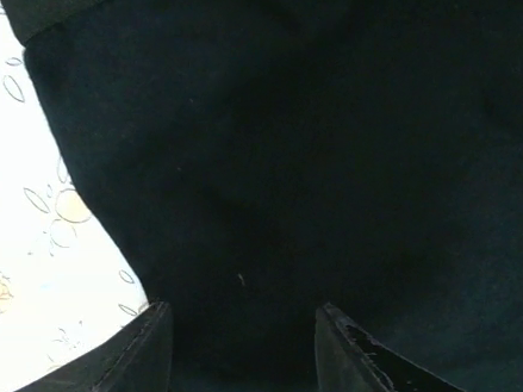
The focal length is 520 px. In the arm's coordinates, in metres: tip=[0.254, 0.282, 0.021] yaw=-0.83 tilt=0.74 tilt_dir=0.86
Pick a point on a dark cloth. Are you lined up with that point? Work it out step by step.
Dark cloth: at (424, 143)
Where the gripper would land if it went straight down: (247, 303)
Offset right in the picture ≈ 0.051 m
Offset up in the picture ≈ 0.048 m
Picture right, in the arm's axes = (cos(yaw), sin(yaw)) = (cos(-0.83), sin(-0.83)) = (0.675, -0.738)
Picture up, in the arm's axes = (-sin(yaw), cos(yaw)) = (0.738, 0.675)
Move = offset right × picture right + offset up × picture up = 0.051 × (0.675, -0.738) + 0.048 × (0.738, 0.675) = (0.070, -0.005) m
Goal = tip + move = (0.254, 0.282) + (0.070, -0.005) = (0.324, 0.277) m
Length of the move = √(0.070² + (-0.005)²) = 0.070 m
Lined up (within 0.02 m)? 0.070 ≥ 0.02, so no
